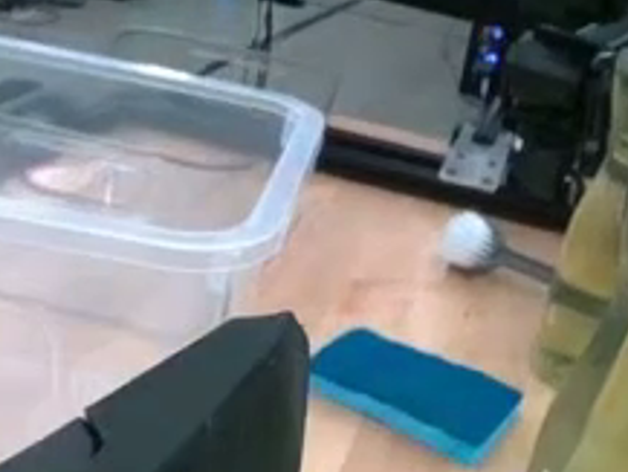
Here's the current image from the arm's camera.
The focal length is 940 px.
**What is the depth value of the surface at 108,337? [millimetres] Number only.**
303

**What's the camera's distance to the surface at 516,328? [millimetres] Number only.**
593

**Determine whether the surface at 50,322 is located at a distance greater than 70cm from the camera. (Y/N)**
N

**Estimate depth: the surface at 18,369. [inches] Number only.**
12.2

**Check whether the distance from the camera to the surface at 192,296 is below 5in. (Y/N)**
N

